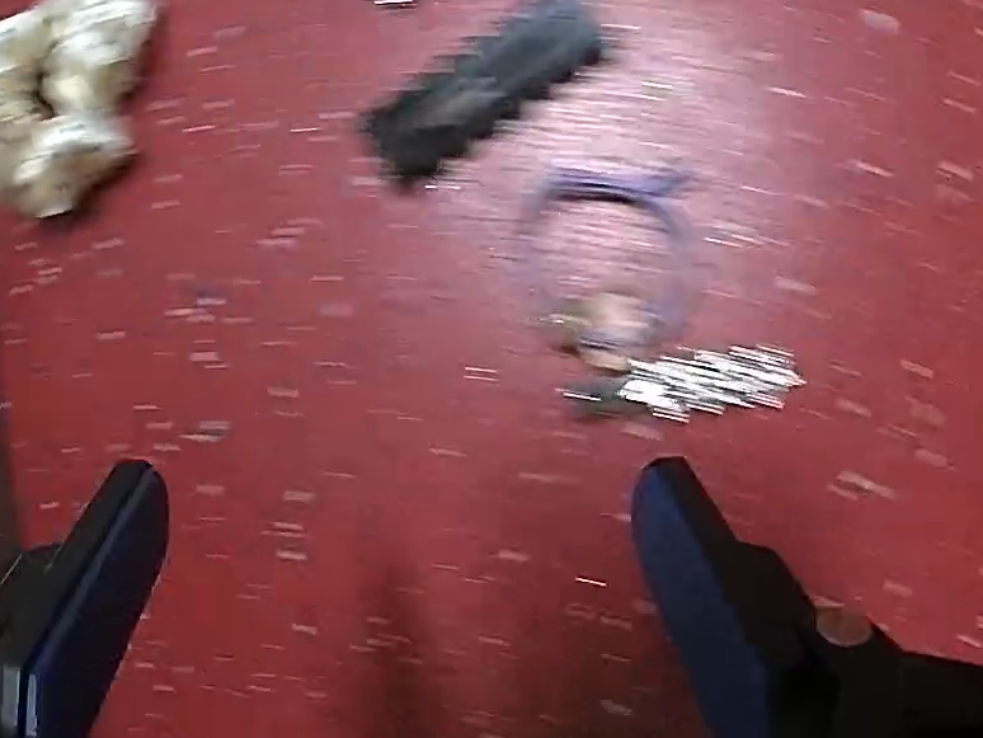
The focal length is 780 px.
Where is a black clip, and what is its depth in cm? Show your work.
Location: (495, 84)
Endpoints: (374, 160), (596, 9)
Size in the image = √((596 − 374)² + (160 − 9)²) = 268 px
Real size ≈ 8.0 cm
Depth = focal length × real size / size in the image = 780 × 8.0 / 268 = 23.3 cm
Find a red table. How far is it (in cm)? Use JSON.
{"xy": [927, 40], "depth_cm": 18.9}
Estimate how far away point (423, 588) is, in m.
0.216
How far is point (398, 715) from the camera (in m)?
0.213
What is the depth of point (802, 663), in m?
0.067
